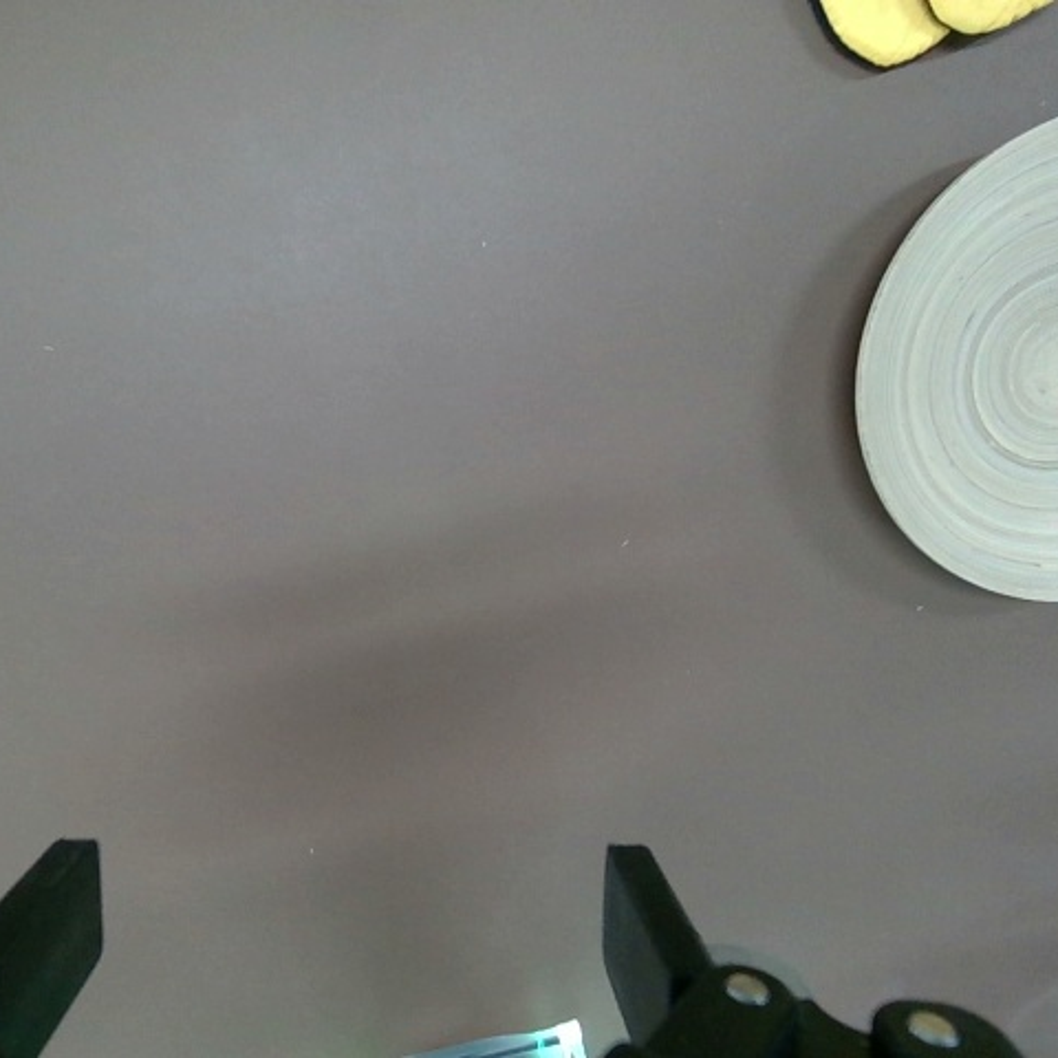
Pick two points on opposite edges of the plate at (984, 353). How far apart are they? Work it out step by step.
Physical span ≈ 26.5 cm
Edges: (981, 162), (981, 585)
Span in pixels = 585 - 162 = 423 px
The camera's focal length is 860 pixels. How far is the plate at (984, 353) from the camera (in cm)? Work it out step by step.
Distance = focal length × physical span / span in pixels = 860 × 26.5 / 423 = 53.9 cm
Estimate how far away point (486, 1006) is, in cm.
64.5
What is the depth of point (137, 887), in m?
0.619
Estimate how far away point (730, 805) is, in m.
0.612
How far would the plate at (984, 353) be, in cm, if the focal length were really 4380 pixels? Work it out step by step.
Distance = focal length × physical span / span in pixels = 4380 × 26.5 / 423 = 274.4 cm
